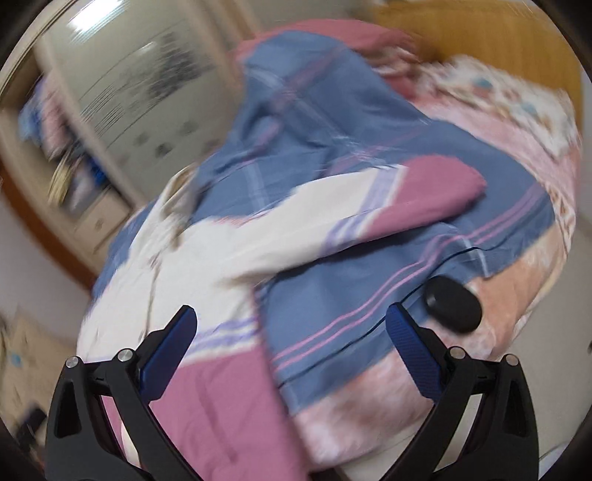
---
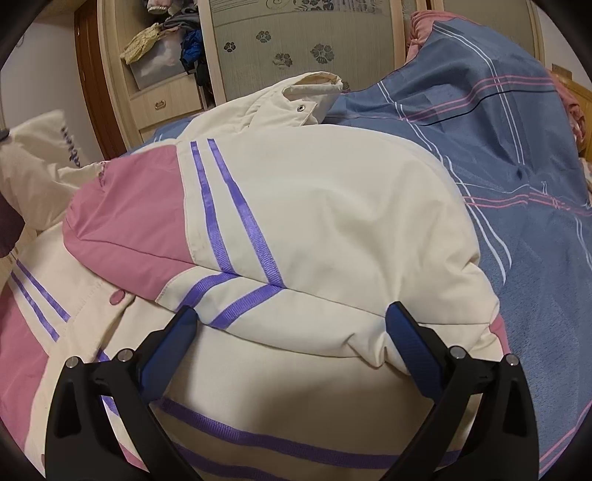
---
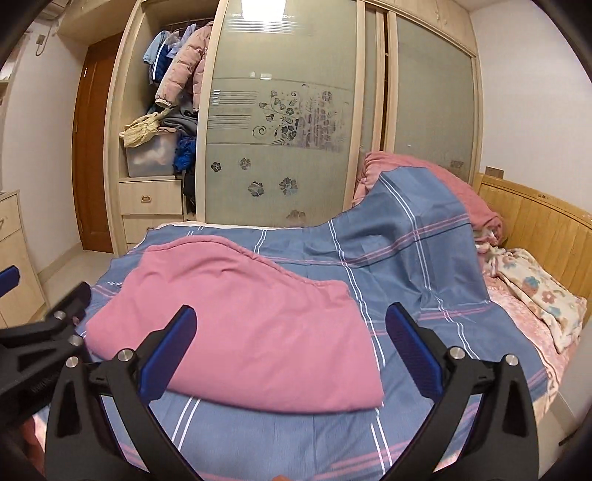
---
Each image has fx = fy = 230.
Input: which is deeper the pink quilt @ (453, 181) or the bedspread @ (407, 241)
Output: The pink quilt.
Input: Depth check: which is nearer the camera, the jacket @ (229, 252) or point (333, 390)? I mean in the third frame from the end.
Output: Point (333, 390).
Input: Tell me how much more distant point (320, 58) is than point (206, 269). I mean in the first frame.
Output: 9.9 centimeters.
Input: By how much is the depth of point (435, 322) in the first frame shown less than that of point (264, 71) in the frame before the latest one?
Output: 50.6 centimeters.
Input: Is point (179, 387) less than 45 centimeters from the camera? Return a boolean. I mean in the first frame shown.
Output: True
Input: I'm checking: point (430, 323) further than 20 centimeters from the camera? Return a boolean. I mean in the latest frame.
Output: True
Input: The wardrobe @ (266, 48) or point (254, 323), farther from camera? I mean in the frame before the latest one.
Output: The wardrobe @ (266, 48).
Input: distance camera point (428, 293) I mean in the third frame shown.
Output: 61.6 centimeters.
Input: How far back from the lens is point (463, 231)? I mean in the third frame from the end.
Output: 24.5 centimeters.
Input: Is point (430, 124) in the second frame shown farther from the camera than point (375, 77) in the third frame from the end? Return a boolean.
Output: False
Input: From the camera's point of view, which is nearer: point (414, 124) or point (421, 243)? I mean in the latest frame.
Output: Point (421, 243).
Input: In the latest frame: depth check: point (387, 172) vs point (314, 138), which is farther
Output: Point (314, 138).
